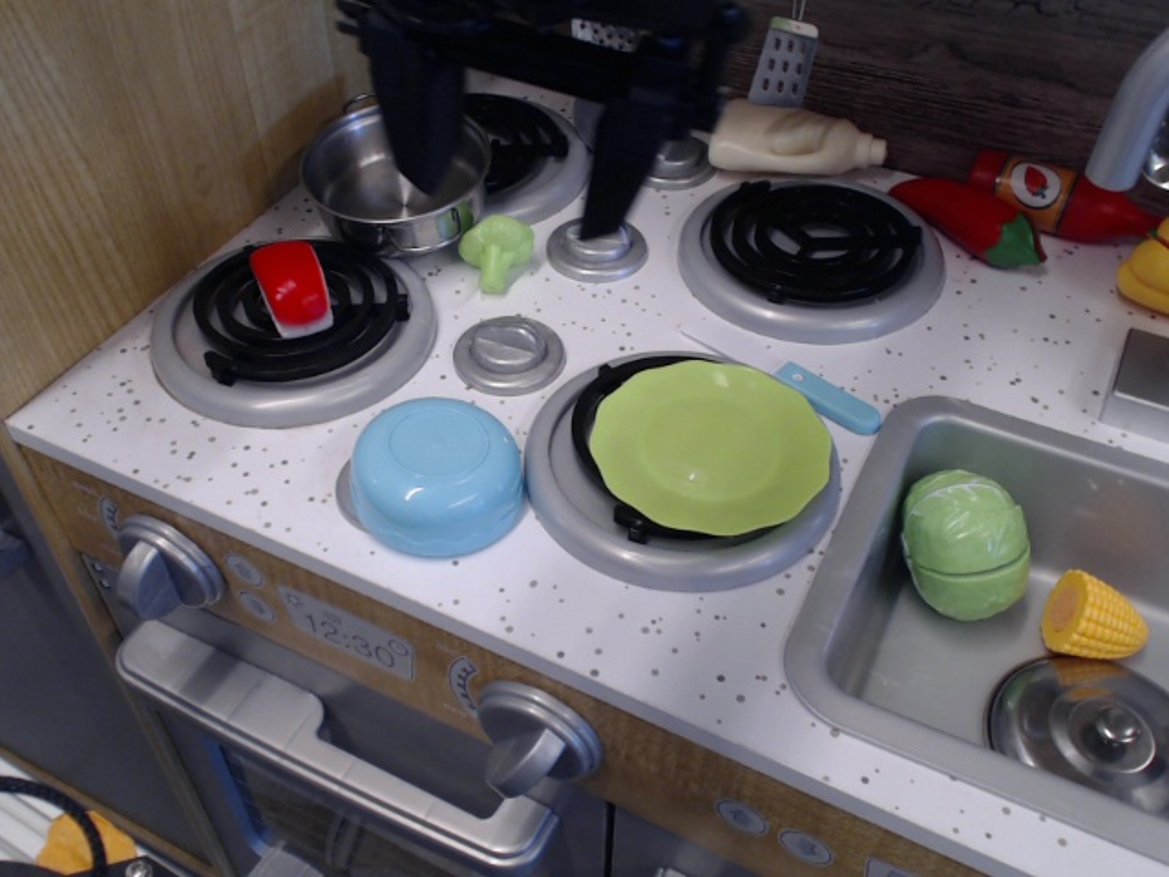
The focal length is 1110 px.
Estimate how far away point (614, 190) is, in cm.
28.9
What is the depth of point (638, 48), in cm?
28.1
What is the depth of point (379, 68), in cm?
28.1
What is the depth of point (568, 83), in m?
0.28
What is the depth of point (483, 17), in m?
0.28
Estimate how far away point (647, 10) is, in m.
0.26
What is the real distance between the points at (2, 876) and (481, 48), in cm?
23.0
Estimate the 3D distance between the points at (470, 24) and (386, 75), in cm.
2.5
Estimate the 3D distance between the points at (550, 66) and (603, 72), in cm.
1.4
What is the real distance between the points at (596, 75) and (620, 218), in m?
0.04
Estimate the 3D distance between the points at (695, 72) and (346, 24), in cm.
9.1
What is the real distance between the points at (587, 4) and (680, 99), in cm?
3.3
